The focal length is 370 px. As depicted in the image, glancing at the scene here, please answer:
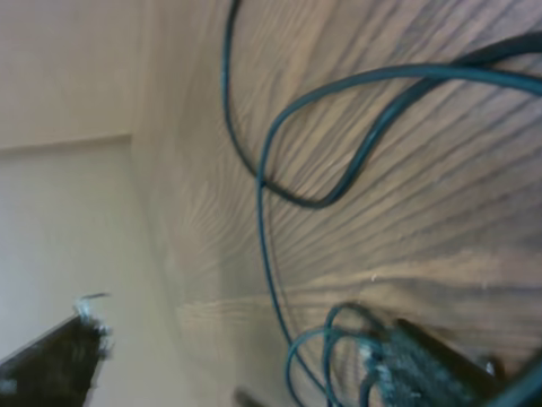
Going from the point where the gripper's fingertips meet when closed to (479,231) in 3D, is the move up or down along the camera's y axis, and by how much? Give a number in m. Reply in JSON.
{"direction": "up", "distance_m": 0.025}

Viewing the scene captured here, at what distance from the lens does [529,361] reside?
0.12 metres

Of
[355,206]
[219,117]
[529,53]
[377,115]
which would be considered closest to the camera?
[529,53]

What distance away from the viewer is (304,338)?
0.832 feet

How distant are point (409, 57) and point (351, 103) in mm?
35

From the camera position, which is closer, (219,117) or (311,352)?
(311,352)

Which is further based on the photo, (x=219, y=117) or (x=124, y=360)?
(x=124, y=360)

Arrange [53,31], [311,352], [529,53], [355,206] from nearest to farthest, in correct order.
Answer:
[529,53] → [355,206] → [311,352] → [53,31]

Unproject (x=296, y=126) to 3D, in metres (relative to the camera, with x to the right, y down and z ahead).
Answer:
(0.014, -0.043, 0.207)

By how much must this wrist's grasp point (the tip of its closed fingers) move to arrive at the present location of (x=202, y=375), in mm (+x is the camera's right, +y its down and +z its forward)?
(-111, 260, 523)

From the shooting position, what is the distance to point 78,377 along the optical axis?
0.08m

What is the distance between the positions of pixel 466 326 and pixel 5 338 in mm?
809

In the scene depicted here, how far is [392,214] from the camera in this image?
158 millimetres

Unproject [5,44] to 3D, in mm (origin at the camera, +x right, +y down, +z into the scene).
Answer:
(-331, -198, 431)

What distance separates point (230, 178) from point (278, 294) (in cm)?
10.4

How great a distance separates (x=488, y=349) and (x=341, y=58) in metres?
0.13

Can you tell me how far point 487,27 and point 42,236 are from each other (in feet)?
2.68

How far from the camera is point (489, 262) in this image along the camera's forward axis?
125 mm

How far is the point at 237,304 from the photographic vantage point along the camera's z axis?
36.7 cm

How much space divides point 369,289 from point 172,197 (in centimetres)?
40.7

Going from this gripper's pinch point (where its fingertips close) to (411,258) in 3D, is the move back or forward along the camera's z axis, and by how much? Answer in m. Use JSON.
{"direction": "forward", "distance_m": 0.059}

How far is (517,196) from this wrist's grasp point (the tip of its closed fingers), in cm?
8.9

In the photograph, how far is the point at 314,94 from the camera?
18.6cm

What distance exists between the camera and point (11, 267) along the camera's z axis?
0.69 metres

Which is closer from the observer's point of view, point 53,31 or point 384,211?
point 384,211

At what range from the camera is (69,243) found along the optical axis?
73.9 centimetres

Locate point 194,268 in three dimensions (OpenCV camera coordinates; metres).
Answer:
(-0.104, 0.089, 0.495)
